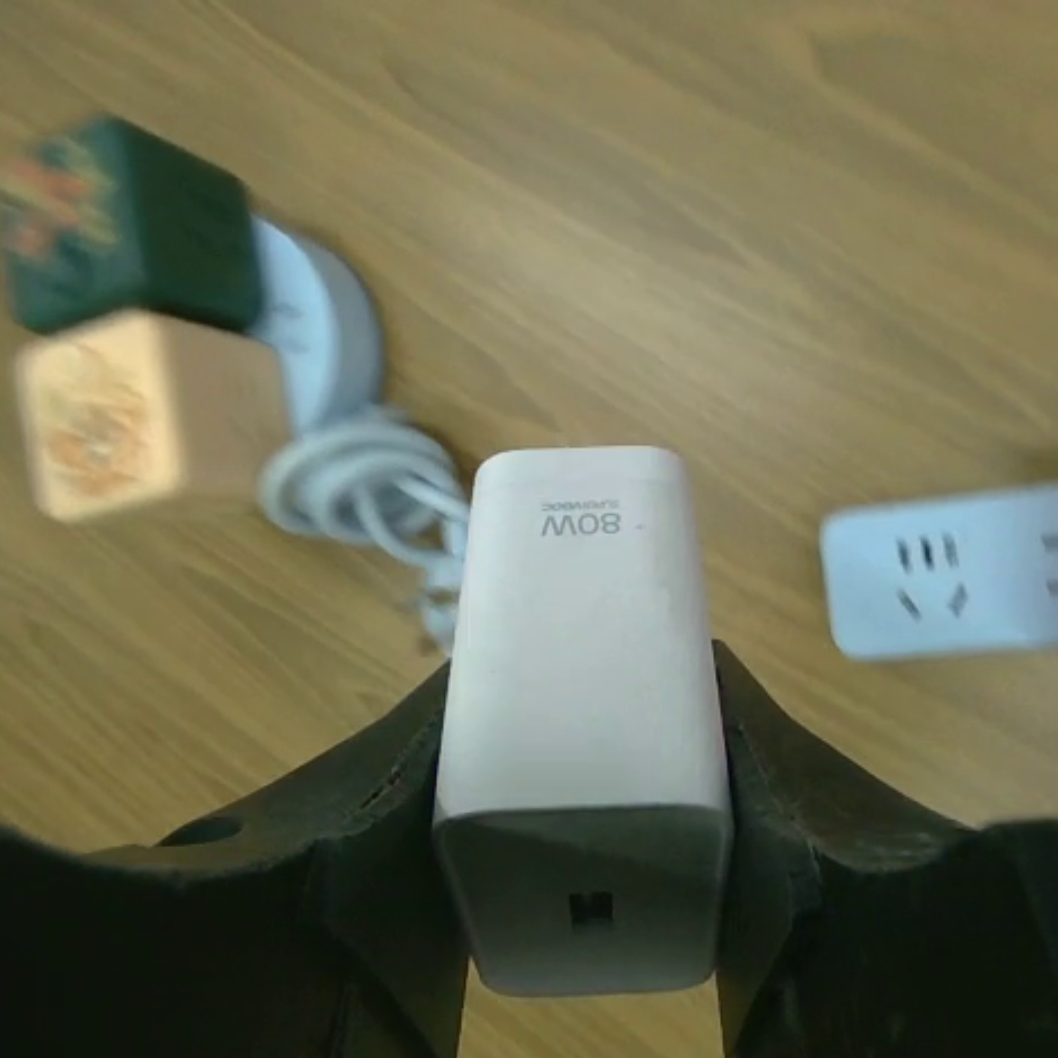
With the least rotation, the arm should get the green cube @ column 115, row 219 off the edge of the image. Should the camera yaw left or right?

right

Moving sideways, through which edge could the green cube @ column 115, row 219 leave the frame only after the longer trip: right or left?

right

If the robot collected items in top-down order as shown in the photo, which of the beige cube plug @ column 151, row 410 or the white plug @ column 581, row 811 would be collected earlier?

the beige cube plug

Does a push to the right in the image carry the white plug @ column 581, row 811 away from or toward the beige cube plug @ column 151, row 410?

away from

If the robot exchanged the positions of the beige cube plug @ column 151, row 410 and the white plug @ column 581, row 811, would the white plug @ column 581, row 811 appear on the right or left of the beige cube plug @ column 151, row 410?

left

